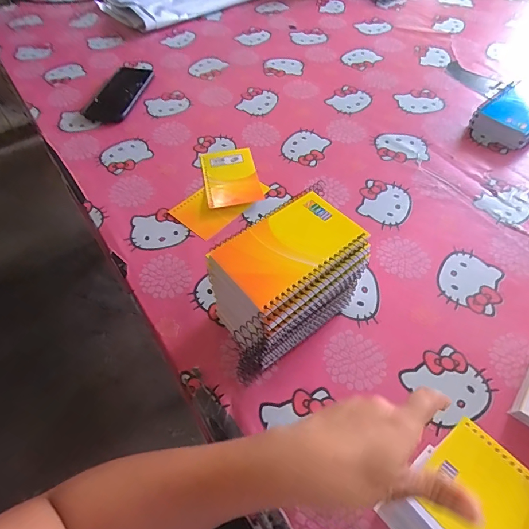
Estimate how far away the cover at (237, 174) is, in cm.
58.0
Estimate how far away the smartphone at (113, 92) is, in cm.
70.6
